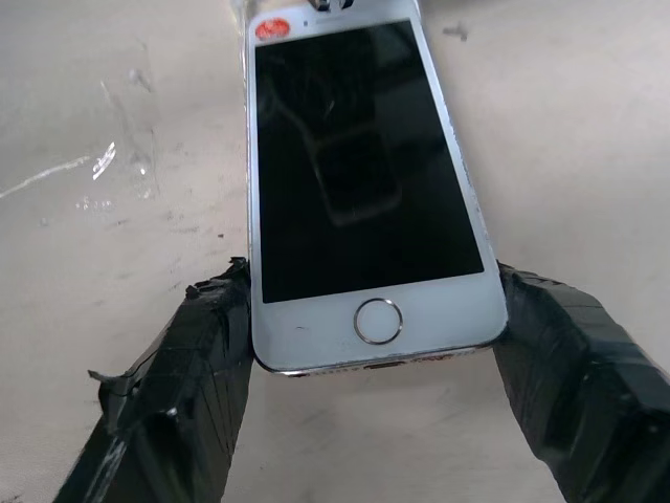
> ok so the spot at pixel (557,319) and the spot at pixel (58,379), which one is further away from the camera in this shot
the spot at pixel (58,379)
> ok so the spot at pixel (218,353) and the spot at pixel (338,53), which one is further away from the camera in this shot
the spot at pixel (338,53)
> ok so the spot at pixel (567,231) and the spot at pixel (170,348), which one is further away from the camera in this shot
the spot at pixel (567,231)
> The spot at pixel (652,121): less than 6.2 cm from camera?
no
